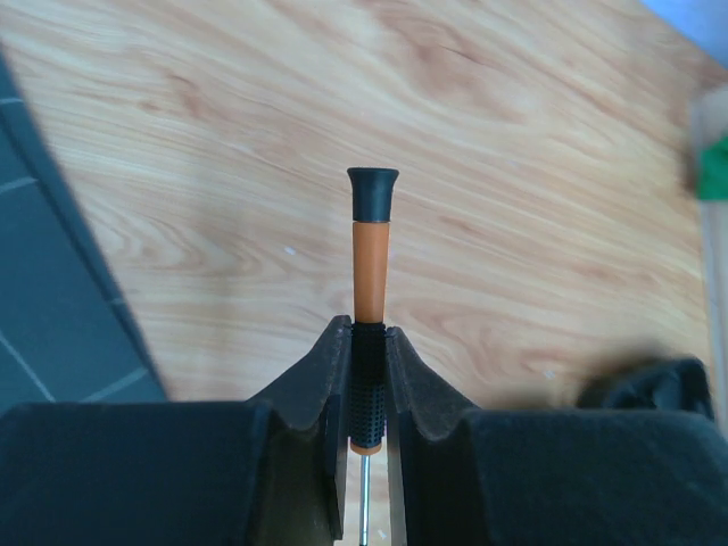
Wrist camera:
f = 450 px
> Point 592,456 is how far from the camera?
The camera is 1.2 inches from point 592,456.
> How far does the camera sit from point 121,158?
About 8.6 inches.
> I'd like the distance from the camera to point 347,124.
It's roughly 10.8 inches from the lens.
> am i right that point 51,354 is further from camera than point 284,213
No
